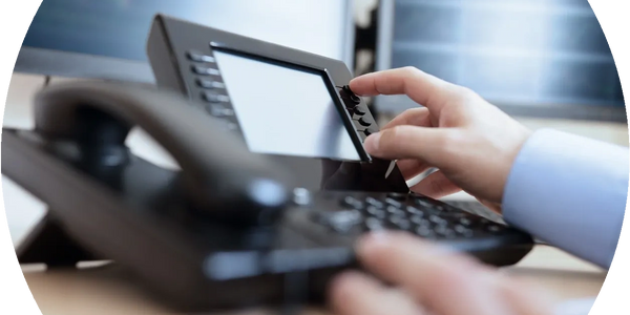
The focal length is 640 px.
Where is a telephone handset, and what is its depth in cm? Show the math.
Location: (180, 134)
Edge pixels: (45, 90), (287, 200)
Apparent span = √((287 - 45)² + (200 - 90)²) = 266 px
Real span ≈ 13.4 cm
Depth = focal length · real span / apparent span = 640 · 13.4 / 266 = 32.2 cm
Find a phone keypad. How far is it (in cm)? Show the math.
Location: (406, 216)
Edge pixels: (314, 212), (505, 227)
Apparent span = √((505 - 314)² + (227 - 212)²) = 192 px
Real span ≈ 11.8 cm
Depth = focal length · real span / apparent span = 640 · 11.8 / 192 = 39.3 cm
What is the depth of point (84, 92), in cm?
37.1
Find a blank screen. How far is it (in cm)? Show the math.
Location: (285, 109)
Edge pixels: (214, 56), (359, 160)
Apparent span = √((359 - 214)² + (160 - 56)²) = 178 px
Real span ≈ 13.5 cm
Depth = focal length · real span / apparent span = 640 · 13.5 / 178 = 48.5 cm
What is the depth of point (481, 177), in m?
0.493
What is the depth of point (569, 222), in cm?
46.0
